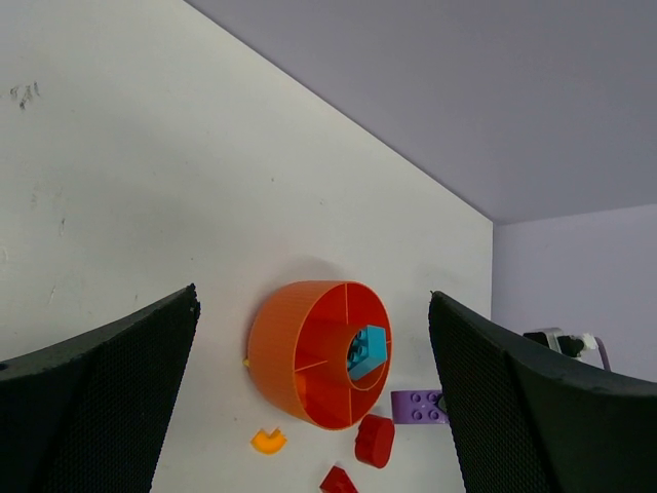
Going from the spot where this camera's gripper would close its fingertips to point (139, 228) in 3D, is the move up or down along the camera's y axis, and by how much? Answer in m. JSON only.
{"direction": "up", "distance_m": 0.036}

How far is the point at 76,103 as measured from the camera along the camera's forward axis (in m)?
0.338

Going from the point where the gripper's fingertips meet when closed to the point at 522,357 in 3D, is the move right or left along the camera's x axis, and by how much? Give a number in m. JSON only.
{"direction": "right", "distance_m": 0.047}

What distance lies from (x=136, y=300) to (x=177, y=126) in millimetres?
175

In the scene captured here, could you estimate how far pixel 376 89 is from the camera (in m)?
0.521

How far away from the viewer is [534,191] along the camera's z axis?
73.9 cm

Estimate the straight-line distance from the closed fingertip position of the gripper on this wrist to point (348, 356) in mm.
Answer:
247

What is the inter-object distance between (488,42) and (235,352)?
1.391ft

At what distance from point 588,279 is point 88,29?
0.874 metres

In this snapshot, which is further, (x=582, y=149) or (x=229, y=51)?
(x=582, y=149)

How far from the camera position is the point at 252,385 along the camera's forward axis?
433 mm

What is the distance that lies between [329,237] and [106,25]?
12.90 inches

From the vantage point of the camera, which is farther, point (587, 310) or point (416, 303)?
point (587, 310)

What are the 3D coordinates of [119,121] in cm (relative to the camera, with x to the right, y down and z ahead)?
(-18.8, -11.6, 36.2)

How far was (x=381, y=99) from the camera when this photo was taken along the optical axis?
0.538 metres

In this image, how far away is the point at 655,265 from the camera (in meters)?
0.706

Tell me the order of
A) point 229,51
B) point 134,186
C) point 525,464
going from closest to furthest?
point 525,464
point 134,186
point 229,51

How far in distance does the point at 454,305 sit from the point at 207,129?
0.370 metres

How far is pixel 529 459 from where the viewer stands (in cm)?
7.4

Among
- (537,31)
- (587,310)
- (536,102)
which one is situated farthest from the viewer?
(587,310)

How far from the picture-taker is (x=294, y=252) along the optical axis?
49.2 cm

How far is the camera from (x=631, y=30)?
0.387 meters

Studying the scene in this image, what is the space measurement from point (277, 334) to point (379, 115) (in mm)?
356

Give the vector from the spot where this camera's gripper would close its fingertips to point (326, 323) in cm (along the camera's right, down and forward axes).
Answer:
(0.6, 5.9, 26.7)

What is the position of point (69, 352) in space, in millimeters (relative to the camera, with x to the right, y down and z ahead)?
(-55, 22, 85)

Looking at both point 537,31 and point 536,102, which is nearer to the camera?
point 537,31

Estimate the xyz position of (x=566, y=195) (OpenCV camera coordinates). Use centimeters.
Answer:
(44.2, -9.9, 73.6)
